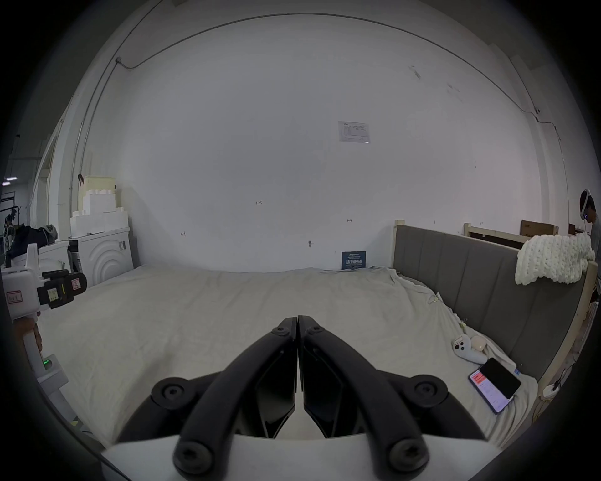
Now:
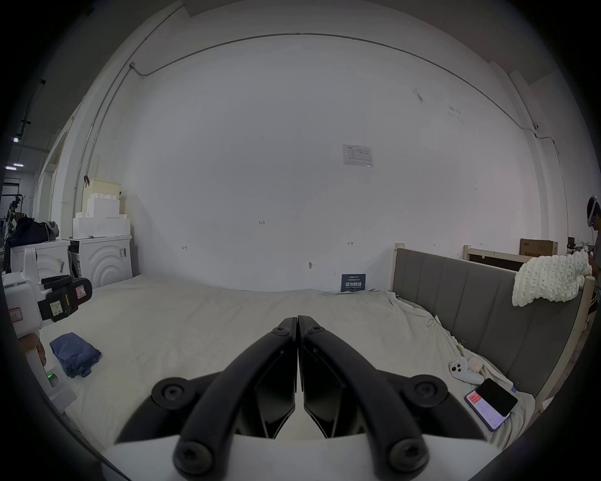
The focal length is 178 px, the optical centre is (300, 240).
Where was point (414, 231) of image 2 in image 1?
[414, 208]
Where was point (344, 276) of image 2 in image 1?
[344, 254]
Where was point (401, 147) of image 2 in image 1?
[399, 123]
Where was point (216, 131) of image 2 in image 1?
[208, 114]
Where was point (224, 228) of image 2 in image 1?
[221, 211]
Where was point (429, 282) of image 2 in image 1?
[430, 259]
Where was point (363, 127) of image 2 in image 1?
[359, 103]
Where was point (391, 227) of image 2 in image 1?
[390, 204]
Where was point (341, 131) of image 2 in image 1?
[336, 108]
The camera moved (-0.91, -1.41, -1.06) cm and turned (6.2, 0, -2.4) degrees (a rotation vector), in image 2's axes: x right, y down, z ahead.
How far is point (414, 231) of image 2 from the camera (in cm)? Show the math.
Same point in image 1: (414, 208)
Lens distortion: too large to triangulate
Depth by eye ≈ 119.7 cm
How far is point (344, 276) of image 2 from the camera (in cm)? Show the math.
Same point in image 1: (344, 254)
Lens distortion: small
Without the rotation = (344, 254) rotated by (-6.2, 0, 2.4) degrees = (344, 275)
Shift in y = 275 - 276 = -1 px, too small to triangulate
Depth by eye ≈ 121.8 cm
